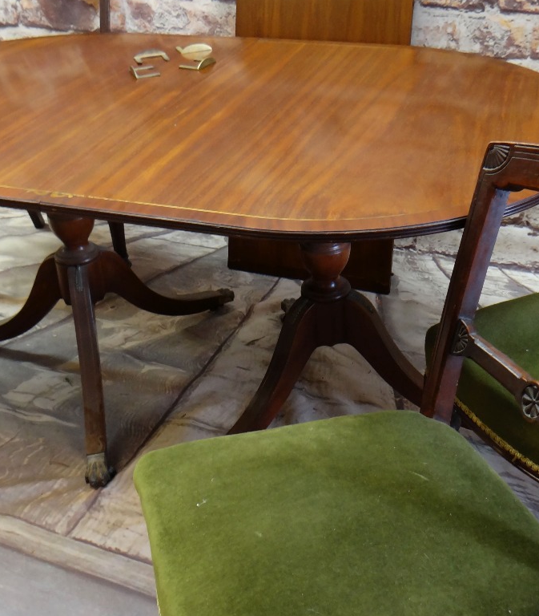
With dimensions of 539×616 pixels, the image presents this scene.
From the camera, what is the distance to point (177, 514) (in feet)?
2.88

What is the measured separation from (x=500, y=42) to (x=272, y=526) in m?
1.63

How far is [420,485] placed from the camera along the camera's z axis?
0.89 m

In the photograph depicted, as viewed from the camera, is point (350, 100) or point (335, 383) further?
point (335, 383)

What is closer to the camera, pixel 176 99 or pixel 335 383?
pixel 176 99

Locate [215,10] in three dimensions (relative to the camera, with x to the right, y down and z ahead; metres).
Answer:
(-0.16, -0.91, 2.20)

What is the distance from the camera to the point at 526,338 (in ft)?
3.68

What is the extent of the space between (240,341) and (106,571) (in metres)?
0.79

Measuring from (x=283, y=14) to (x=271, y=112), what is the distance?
2.68 feet

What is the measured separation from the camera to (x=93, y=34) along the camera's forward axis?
190 centimetres

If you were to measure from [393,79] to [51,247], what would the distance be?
57.6 inches

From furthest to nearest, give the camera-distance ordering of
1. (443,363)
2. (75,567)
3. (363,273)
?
(363,273), (75,567), (443,363)

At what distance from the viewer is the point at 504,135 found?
1182mm

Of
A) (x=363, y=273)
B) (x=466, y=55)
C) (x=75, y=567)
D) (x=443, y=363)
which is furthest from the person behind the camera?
(x=363, y=273)

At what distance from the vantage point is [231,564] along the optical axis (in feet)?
2.62

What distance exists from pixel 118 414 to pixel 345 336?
579 mm

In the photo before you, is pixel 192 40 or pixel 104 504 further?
pixel 192 40

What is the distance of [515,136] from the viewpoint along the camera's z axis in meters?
1.17

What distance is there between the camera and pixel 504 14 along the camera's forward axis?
193 centimetres

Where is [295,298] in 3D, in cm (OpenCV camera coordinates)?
(8, -3, 216)

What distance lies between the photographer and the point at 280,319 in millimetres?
2075

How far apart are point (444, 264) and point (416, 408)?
2.47 feet

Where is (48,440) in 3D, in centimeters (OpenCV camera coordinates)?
(-51, 31, 168)
